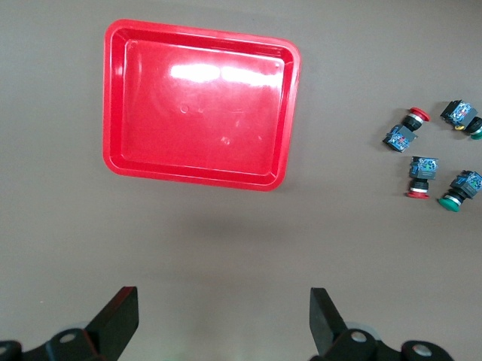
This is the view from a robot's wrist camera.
Input: What is the Euclidean distance from the gripper fingertips to the red tray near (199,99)? Give it in millimetres.
Output: 430
